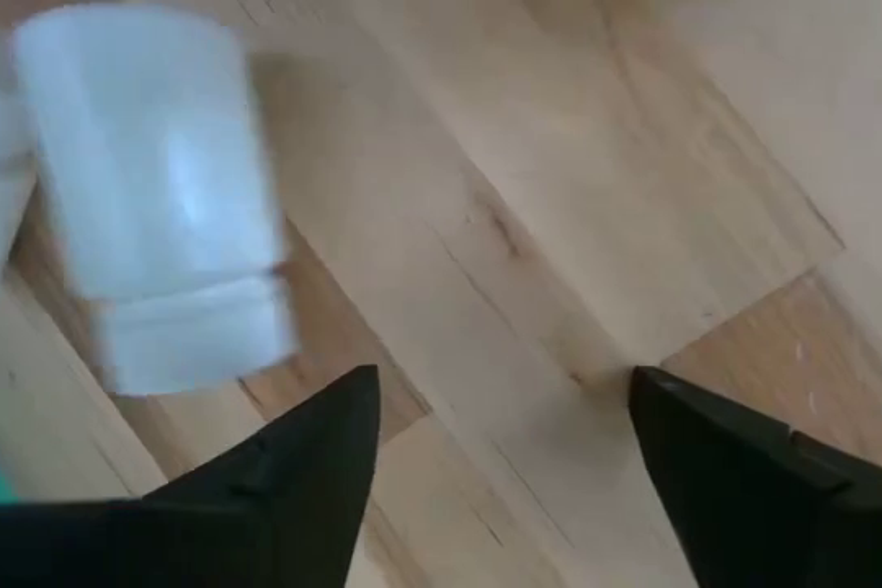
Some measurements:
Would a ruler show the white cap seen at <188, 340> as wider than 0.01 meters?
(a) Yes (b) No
(a)
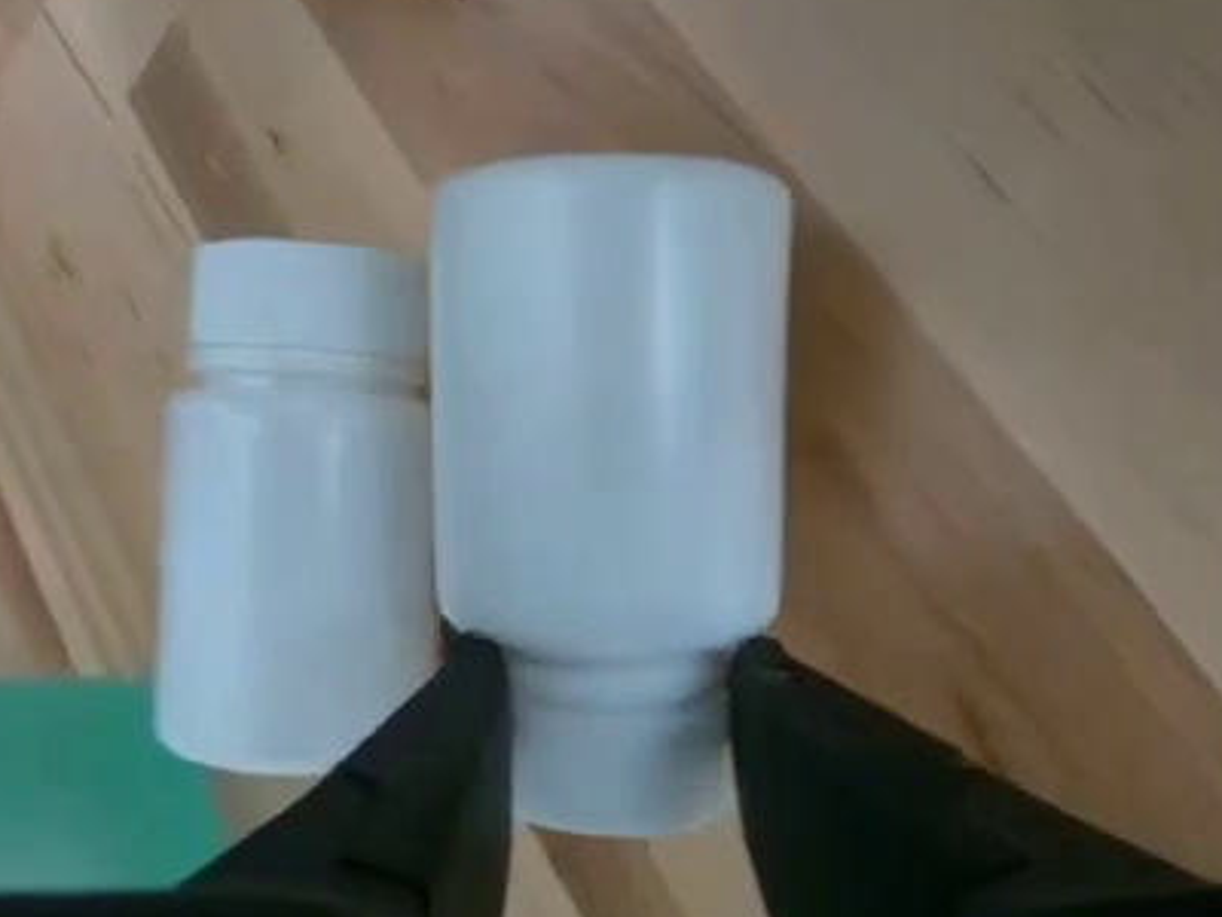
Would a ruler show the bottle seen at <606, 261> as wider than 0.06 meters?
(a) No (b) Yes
(a)
